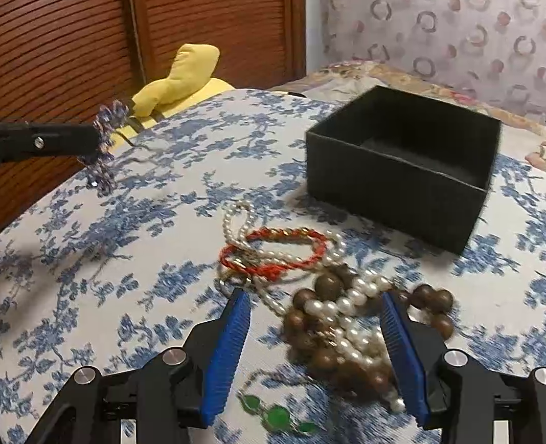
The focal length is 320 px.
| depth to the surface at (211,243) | 22 cm |
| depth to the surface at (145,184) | 29 cm |
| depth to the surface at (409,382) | 7 cm |
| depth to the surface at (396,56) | 180 cm |
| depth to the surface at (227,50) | 101 cm |
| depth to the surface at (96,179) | 17 cm |
